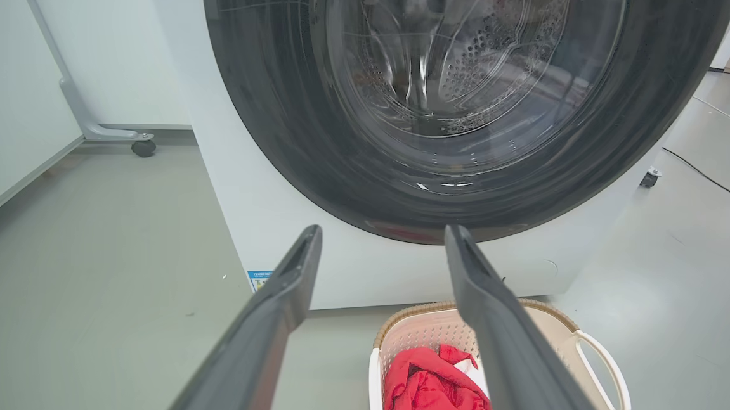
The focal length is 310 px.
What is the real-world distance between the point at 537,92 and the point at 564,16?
0.082 metres

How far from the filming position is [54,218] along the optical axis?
2.560 feet

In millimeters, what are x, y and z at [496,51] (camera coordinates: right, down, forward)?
(151, -176, 355)

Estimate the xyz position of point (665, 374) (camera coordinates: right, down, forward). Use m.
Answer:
(0.556, 0.312, 0.499)

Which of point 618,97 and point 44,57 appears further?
point 44,57

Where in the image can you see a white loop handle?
[600, 370]

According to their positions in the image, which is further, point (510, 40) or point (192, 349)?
point (192, 349)

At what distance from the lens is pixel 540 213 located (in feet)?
1.297

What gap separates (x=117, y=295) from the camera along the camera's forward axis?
61.0 cm

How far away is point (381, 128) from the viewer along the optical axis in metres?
0.378

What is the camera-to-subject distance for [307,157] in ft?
1.166

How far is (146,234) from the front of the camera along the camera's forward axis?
75.2cm

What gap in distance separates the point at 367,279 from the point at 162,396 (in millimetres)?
366

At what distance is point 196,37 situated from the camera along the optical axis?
30.2 centimetres

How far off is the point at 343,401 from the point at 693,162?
167.6 cm

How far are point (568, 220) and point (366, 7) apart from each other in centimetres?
40.7

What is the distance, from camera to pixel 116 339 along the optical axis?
53.7 cm
